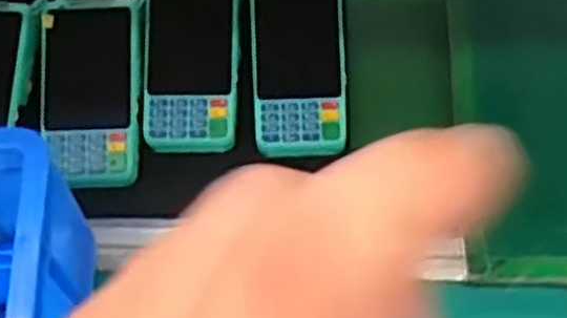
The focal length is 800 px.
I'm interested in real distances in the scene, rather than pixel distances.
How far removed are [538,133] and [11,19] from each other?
1.488 feet

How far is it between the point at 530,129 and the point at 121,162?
0.350 metres

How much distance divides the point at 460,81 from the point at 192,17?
0.235 meters

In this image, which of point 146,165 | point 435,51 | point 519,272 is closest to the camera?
point 519,272

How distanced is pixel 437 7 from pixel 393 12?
0.138ft

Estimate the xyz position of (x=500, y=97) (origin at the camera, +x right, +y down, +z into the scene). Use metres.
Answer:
(0.190, -0.054, 0.691)

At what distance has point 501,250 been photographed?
1.955 ft

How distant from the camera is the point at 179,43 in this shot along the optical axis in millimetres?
659

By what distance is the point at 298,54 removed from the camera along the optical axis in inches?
25.57

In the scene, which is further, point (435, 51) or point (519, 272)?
point (435, 51)

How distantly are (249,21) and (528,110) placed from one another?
0.839ft

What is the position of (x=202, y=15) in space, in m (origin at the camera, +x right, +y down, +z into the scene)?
(-0.067, -0.118, 0.661)

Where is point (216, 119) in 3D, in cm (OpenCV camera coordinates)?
(-5.3, -3.2, 64.7)

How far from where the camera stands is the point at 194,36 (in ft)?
2.162

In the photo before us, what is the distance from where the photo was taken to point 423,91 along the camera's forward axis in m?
0.713

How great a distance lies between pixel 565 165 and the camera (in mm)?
692

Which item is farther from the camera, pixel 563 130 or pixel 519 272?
pixel 563 130

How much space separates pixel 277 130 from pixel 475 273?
0.189 meters

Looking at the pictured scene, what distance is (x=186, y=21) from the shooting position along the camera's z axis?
2.171 feet

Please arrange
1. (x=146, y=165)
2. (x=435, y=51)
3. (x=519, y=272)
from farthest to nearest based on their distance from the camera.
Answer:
(x=435, y=51) → (x=146, y=165) → (x=519, y=272)

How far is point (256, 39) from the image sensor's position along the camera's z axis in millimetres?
655

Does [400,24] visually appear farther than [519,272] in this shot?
Yes

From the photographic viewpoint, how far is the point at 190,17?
0.661 metres
